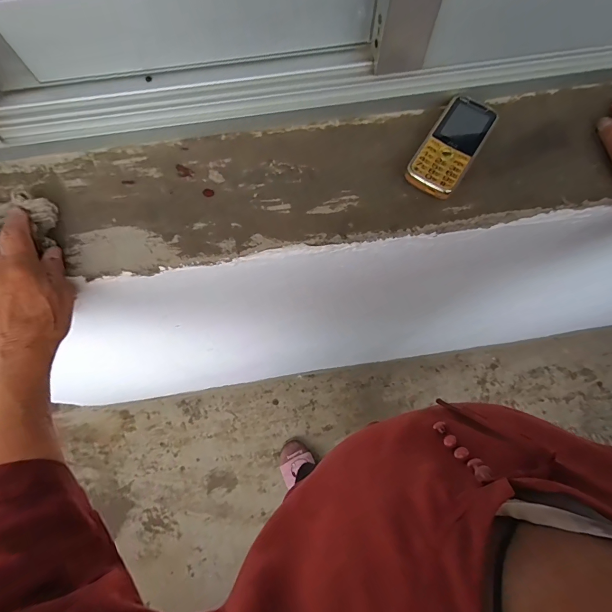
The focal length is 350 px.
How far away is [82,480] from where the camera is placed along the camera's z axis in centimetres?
130.7

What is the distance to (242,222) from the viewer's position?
37.9 cm

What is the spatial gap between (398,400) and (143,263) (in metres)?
1.213

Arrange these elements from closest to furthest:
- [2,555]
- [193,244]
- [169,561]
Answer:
[2,555]
[193,244]
[169,561]

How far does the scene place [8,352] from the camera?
0.956ft

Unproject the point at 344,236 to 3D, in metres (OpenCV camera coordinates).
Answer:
(0.041, -0.076, 0.377)

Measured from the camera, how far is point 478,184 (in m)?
0.387

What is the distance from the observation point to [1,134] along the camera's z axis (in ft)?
1.239

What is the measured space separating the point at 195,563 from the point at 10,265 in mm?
1330

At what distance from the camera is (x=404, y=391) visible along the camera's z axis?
138.8 centimetres

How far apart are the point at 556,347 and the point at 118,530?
1840mm

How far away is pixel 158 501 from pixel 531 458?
4.670 feet

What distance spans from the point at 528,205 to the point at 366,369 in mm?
1155

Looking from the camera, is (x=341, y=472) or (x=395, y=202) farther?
(x=395, y=202)

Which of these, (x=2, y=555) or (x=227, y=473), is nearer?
(x=2, y=555)

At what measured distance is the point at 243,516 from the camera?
126.8 centimetres

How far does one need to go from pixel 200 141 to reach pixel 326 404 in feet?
3.817

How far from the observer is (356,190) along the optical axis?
38.9 cm

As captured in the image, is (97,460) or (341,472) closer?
(341,472)

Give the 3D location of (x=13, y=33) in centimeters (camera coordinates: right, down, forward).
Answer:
(-28.3, -26.3, 33.6)

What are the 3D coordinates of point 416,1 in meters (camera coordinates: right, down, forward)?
(0.100, -0.275, 0.314)

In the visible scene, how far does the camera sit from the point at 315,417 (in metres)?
1.365

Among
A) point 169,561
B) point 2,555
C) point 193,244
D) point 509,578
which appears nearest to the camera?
point 509,578
